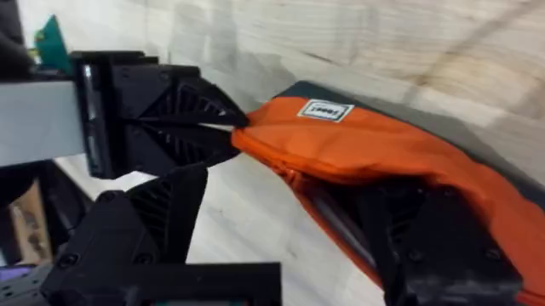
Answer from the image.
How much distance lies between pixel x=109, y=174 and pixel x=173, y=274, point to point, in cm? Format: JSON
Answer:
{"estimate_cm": 18.0}
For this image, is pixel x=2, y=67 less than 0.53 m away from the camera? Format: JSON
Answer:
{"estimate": true}
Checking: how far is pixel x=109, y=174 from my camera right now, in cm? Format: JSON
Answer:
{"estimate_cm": 24.6}
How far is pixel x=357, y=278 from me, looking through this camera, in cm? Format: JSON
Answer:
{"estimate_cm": 29.5}
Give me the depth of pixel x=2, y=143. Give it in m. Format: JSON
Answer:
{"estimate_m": 0.211}
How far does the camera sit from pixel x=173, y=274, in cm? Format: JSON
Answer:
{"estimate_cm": 9.7}
